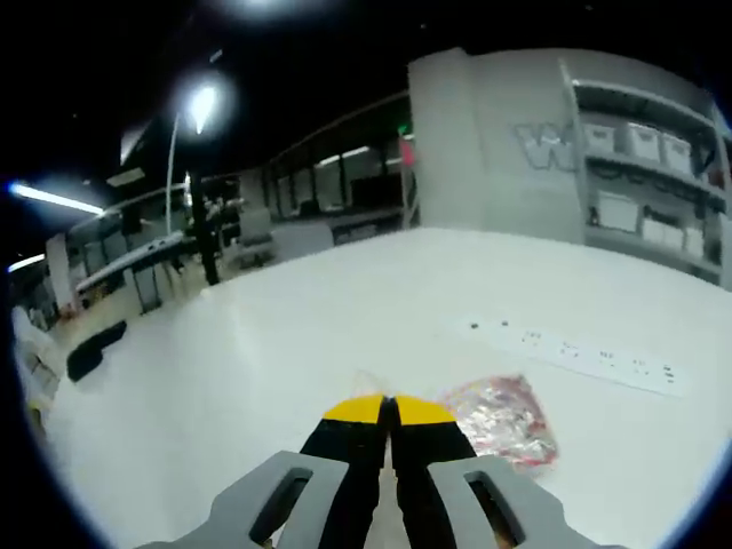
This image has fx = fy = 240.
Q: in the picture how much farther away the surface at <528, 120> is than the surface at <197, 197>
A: Approx. 1.45m
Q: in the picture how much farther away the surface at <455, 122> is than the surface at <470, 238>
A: Approx. 1.48m
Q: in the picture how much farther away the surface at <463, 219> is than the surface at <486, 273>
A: Approx. 2.17m
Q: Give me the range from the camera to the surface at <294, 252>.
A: Approx. 2.43m
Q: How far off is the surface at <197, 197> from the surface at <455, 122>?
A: Approx. 2.70m
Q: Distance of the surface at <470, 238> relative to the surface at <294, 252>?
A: Approx. 2.09m
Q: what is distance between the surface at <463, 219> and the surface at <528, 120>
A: Approx. 1.47m
